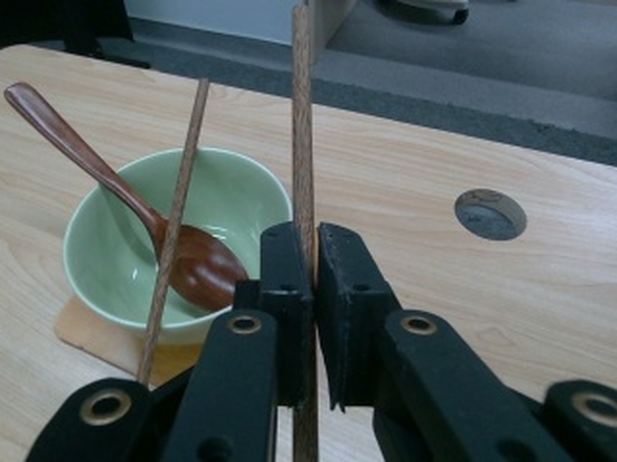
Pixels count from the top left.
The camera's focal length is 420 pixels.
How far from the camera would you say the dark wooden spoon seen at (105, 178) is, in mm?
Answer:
229 millimeters
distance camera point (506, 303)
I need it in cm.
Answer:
27.2 centimeters
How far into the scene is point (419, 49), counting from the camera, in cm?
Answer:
159.9 centimeters
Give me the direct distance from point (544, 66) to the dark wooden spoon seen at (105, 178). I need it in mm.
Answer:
1698 millimeters
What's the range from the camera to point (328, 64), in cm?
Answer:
153.3 centimeters
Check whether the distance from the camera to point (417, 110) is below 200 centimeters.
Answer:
Yes
